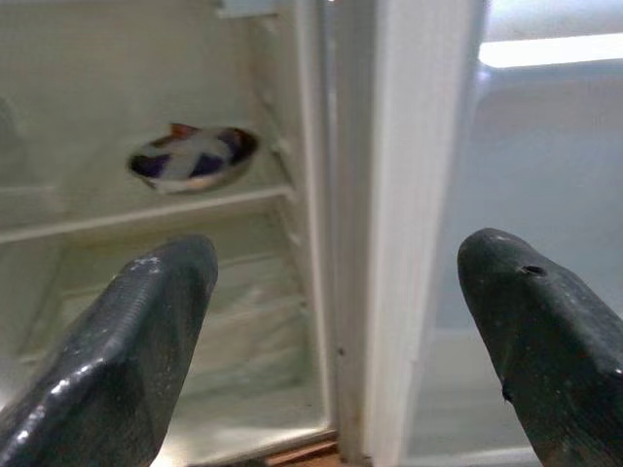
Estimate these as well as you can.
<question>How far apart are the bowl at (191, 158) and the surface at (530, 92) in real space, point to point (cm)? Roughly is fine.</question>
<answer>Around 37 centimeters</answer>
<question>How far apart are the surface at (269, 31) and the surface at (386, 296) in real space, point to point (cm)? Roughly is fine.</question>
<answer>Around 31 centimeters</answer>
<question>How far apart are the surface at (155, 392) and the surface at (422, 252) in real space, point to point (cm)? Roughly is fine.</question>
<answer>Around 23 centimeters</answer>
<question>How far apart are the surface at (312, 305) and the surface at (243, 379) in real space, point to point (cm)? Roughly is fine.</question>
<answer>Around 24 centimeters</answer>
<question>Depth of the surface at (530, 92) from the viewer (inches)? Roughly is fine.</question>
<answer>Around 8 inches</answer>
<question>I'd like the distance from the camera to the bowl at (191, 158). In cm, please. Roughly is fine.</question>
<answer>Around 47 centimeters</answer>
